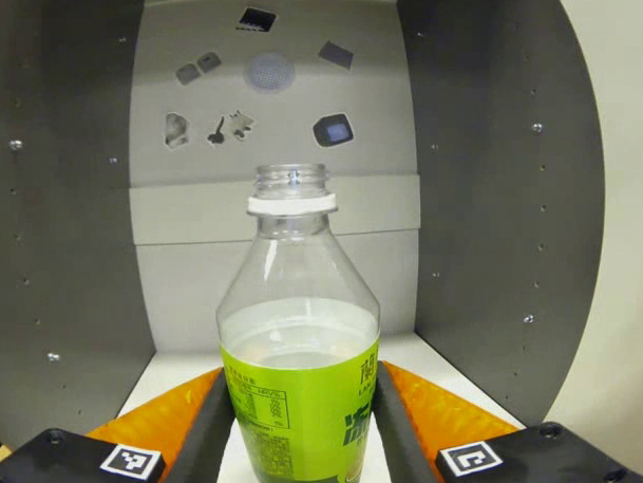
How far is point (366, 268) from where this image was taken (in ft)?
1.331

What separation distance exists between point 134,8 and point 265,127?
26.1 centimetres

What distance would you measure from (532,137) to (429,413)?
21.9cm

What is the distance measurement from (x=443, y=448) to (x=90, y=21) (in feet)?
1.302

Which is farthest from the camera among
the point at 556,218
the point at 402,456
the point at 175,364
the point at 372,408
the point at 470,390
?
the point at 175,364

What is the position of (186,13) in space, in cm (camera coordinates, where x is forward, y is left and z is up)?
(32.1, 17.5, 33.9)

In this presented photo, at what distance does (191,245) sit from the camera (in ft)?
1.210

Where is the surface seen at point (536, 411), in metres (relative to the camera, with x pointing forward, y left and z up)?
(0.198, -0.175, -0.159)

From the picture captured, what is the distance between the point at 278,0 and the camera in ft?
1.112

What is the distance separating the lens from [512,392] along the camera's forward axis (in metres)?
0.235

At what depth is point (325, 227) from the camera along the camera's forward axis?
119mm

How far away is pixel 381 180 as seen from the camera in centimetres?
38.8

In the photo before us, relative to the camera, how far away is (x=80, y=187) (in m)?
0.231

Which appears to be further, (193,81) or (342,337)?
(193,81)

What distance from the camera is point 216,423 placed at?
0.334 feet

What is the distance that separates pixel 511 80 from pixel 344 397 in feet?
0.878

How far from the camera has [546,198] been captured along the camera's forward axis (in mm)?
201

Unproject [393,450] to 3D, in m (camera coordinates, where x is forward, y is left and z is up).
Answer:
(0.089, -0.024, -0.078)

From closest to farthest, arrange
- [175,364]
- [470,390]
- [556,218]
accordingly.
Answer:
[556,218]
[470,390]
[175,364]

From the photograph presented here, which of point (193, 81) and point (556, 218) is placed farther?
point (193, 81)

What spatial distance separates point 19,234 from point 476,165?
14.39 inches

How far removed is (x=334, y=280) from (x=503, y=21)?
0.269 meters

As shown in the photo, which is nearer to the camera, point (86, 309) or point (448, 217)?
point (86, 309)
